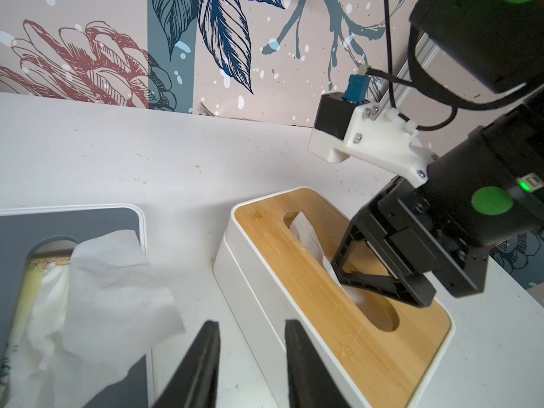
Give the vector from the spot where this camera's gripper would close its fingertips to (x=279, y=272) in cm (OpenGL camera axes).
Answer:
(1.2, 0.3, -7.1)

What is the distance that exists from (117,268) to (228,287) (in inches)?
4.09

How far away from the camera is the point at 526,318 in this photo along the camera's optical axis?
413mm

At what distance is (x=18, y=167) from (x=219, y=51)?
377mm

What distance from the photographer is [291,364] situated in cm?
7.7

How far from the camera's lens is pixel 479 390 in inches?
11.50

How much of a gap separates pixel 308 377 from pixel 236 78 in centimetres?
54.3

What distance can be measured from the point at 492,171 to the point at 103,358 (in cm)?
21.2

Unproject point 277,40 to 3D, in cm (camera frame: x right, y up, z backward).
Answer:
(1.1, 33.5, -49.5)

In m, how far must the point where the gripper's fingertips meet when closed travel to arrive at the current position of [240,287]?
0.110

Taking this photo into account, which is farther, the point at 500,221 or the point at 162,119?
the point at 162,119

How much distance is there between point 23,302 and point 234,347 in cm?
16.4

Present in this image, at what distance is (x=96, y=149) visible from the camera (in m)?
0.309

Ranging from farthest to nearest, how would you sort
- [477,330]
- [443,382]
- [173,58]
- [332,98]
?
[173,58], [477,330], [443,382], [332,98]

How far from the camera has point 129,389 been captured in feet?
0.420

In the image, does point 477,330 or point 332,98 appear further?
point 477,330

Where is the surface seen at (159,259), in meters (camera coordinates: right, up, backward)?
(-0.125, -0.057, -0.244)

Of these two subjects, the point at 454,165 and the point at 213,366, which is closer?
the point at 213,366

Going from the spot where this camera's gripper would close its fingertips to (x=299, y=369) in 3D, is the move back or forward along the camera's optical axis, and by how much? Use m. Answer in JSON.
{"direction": "back", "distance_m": 0.024}

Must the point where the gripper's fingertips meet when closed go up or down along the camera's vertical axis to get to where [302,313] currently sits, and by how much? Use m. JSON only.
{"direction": "down", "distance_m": 0.018}

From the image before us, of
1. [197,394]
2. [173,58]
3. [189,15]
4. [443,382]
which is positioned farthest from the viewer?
[173,58]

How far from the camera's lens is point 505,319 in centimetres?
39.4

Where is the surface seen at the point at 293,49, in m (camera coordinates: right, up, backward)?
(0.048, 0.333, -0.524)

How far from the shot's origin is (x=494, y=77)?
0.103 meters

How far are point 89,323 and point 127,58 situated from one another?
0.437 metres

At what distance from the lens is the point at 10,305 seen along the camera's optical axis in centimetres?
13.0

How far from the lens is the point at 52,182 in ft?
0.832
